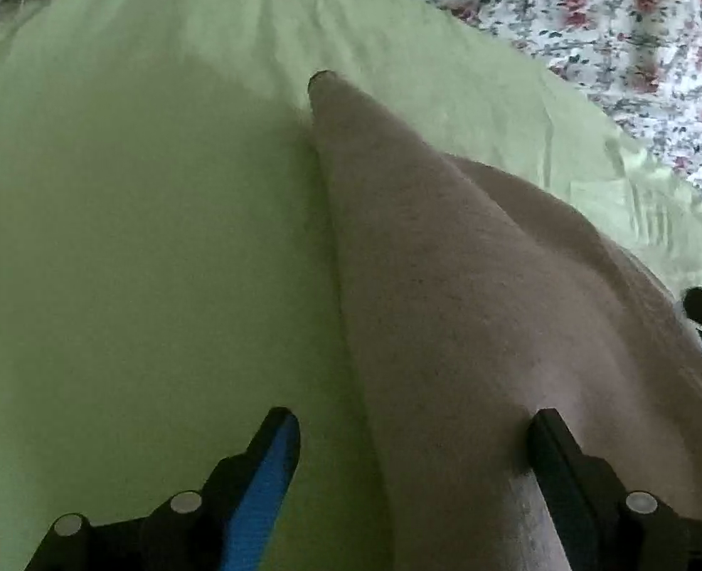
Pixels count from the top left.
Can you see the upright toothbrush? no
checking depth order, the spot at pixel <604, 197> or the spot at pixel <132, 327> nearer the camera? the spot at pixel <132, 327>
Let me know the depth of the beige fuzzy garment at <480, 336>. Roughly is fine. 0.14 m
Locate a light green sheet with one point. <67, 250>
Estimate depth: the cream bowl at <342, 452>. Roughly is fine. I can't tell, because I don't see any cream bowl.
